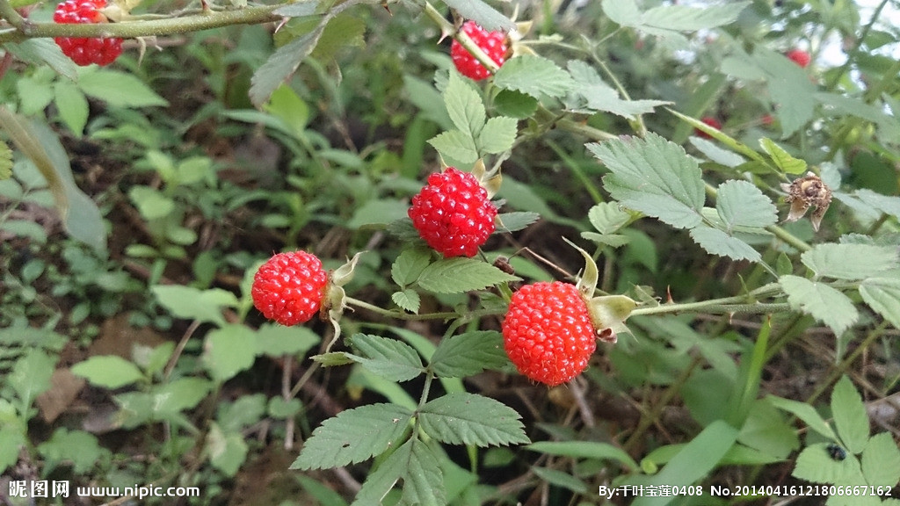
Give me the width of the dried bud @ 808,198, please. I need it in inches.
It's about 0.5 inches across.

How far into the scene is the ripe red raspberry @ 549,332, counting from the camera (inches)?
About 4.6 inches from the camera.

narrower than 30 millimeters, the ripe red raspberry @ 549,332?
Yes.

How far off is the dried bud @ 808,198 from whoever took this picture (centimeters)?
13.4 centimeters.

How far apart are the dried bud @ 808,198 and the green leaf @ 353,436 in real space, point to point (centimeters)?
Best guess: 10.3 centimeters.

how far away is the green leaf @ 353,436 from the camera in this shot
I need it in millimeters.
Roughly 122 millimeters from the viewpoint.

